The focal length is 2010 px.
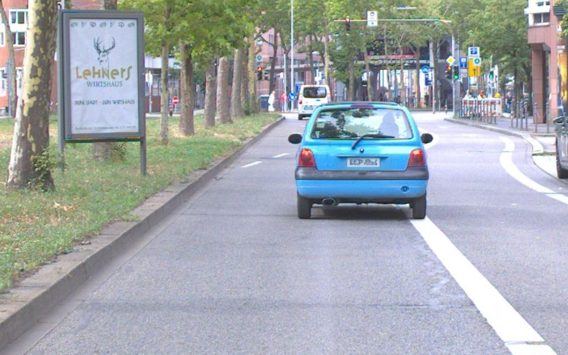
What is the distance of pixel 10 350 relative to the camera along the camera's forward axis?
37.5 ft

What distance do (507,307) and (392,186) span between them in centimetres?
885

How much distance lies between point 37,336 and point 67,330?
0.44m

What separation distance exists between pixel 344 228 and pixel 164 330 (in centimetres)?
974

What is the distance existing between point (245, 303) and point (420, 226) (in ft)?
28.1

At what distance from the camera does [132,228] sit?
64.7 feet

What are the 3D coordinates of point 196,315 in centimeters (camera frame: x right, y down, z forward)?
(-59, 93, 1355)

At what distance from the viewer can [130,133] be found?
30.4 metres

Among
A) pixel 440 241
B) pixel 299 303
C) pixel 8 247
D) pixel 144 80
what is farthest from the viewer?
pixel 144 80

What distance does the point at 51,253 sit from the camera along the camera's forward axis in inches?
619

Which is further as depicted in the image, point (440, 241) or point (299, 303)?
point (440, 241)

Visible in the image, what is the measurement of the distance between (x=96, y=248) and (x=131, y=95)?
43.7ft

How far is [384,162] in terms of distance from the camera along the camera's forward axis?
23005 mm

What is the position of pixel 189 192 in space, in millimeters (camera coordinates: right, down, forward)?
(-1242, 192, 26638)

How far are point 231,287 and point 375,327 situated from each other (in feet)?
9.19

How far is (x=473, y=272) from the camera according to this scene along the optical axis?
55.9 ft

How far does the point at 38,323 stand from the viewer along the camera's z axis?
1247 cm

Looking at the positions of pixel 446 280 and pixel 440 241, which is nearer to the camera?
pixel 446 280

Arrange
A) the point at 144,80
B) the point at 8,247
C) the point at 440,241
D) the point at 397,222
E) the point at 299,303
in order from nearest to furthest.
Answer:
the point at 299,303 → the point at 8,247 → the point at 440,241 → the point at 397,222 → the point at 144,80

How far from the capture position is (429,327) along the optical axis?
12998 mm

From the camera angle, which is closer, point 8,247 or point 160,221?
point 8,247

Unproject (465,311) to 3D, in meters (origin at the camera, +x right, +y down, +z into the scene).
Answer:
(1.26, 0.93, 14.02)

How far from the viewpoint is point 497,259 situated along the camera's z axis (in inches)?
715
